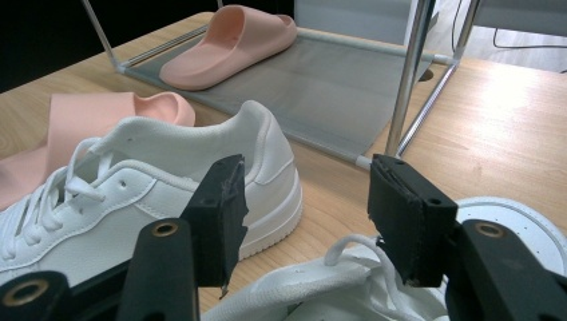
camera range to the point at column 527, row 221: 170 mm
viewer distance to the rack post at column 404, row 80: 207 mm
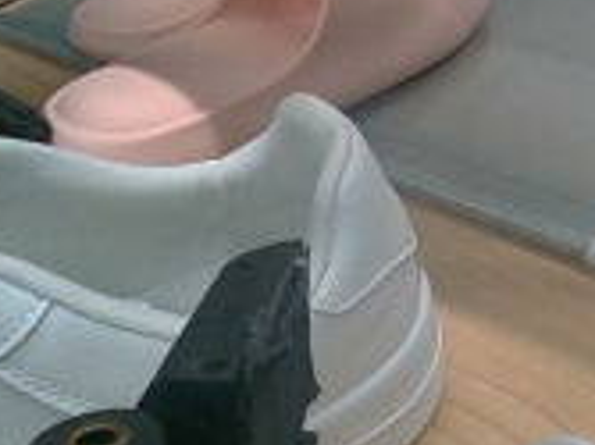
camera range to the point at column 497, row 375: 250 mm
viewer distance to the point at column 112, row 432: 72 mm
